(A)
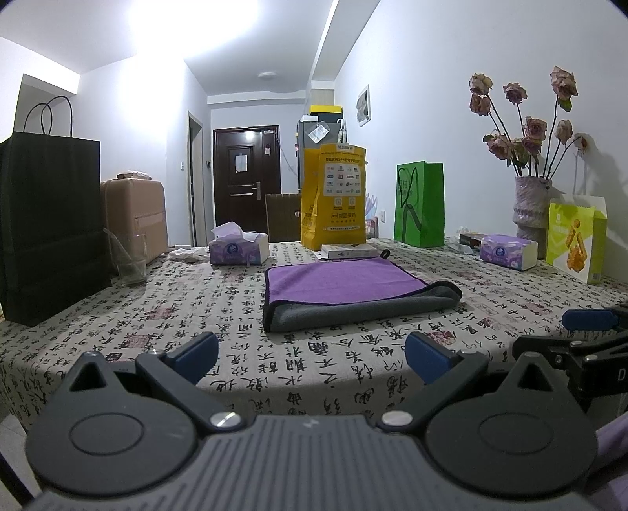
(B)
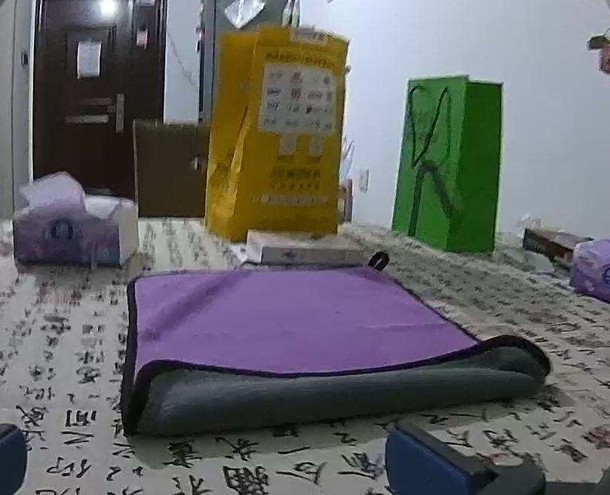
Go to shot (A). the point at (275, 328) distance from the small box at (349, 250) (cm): 42
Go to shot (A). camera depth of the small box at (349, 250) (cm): 73
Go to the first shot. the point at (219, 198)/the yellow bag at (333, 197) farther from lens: point at (219, 198)
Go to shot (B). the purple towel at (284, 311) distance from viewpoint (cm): 49
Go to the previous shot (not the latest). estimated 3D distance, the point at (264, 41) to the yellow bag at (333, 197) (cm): 302
